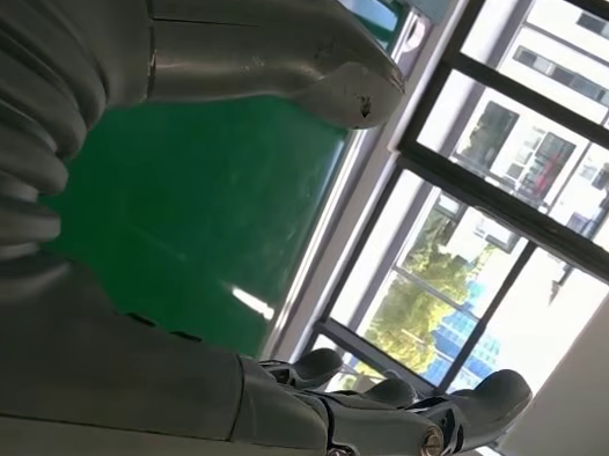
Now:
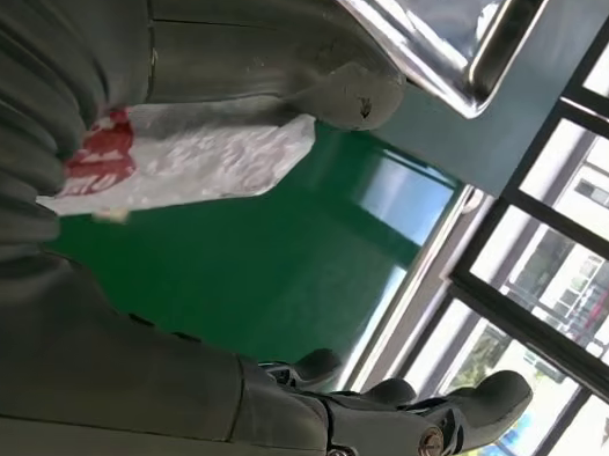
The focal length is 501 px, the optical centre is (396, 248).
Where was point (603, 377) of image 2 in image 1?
[551, 231]
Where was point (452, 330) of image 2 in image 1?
[403, 206]
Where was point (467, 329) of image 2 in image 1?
[418, 204]
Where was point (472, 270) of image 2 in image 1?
[420, 139]
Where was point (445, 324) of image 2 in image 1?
[396, 198]
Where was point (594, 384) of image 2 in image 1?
[542, 239]
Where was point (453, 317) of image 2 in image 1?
[404, 190]
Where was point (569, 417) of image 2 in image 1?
[515, 274]
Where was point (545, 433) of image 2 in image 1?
[496, 293]
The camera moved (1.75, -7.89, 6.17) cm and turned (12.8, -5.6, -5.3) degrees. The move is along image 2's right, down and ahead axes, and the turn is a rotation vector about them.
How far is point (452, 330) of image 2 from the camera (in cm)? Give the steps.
Same point in image 1: (403, 206)
Lens distortion: small
Corrected for the turn = (403, 206) rotated by (-12.8, 5.6, 5.3) degrees = (451, 322)
Disparity in y = 322 − 330 = -8 px, too small to triangulate
Depth by eye ≈ 314.0 cm
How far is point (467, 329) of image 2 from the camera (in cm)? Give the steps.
Same point in image 1: (418, 204)
Lens distortion: small
Corrected for the turn = (418, 204) rotated by (-12.8, 5.6, 5.3) degrees = (467, 321)
Disparity in y = 321 − 329 = -8 px, too small to triangulate
Depth by eye ≈ 310.5 cm
